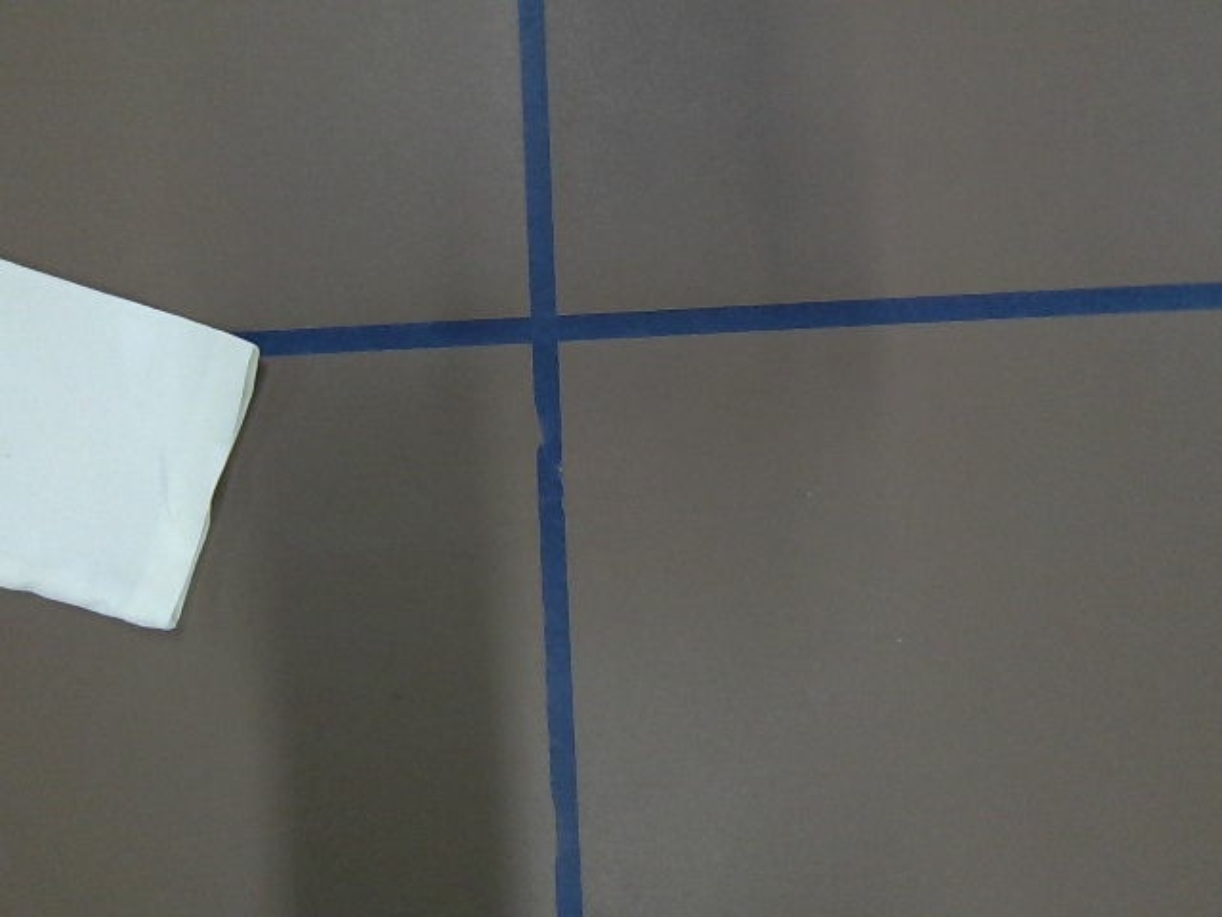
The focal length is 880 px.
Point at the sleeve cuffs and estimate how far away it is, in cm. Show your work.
Pixel: (105, 459)
Edge pixels: (40, 596), (134, 303)
Span in the image = √((134 - 40)² + (596 - 303)²) = 308 px
True span ≈ 12.0 cm
Distance = focal length · true span / span in the image = 880 · 12.0 / 308 = 34.3 cm
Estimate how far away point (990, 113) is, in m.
0.34
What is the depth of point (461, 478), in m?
0.34
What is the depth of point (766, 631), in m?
0.34
